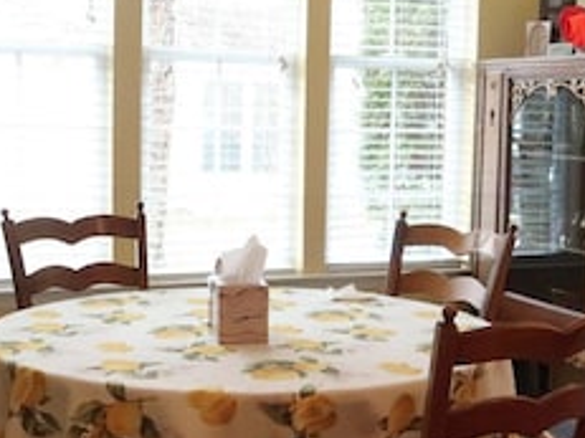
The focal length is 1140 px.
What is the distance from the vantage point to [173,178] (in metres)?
4.49

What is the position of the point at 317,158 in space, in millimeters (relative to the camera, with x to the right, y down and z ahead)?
(104, -248, 4666)

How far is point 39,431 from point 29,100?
2194mm

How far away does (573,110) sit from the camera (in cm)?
422

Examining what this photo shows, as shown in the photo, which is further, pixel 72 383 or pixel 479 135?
pixel 479 135

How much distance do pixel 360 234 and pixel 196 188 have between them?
0.76 metres

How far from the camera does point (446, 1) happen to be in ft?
16.0

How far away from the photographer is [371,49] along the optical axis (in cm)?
478

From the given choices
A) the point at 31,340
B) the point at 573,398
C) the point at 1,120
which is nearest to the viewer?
the point at 573,398

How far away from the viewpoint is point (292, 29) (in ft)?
15.2

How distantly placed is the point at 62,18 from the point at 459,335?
9.19 ft

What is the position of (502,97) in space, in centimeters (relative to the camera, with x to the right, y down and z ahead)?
(84, -49, 456)

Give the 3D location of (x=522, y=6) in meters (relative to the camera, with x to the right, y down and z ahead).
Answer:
(1.01, -0.93, 4.97)

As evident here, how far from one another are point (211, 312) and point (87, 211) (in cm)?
176

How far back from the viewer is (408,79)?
4.87m

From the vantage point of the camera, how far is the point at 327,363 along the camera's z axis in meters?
2.40

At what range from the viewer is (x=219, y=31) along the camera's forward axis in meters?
4.50

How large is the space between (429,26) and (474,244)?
5.96 feet

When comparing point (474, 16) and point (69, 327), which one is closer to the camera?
point (69, 327)

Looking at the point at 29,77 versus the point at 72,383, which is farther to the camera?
the point at 29,77

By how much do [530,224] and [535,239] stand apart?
0.21ft

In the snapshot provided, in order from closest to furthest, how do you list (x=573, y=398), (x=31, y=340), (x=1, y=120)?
(x=573, y=398)
(x=31, y=340)
(x=1, y=120)

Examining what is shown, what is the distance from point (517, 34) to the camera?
4973 millimetres
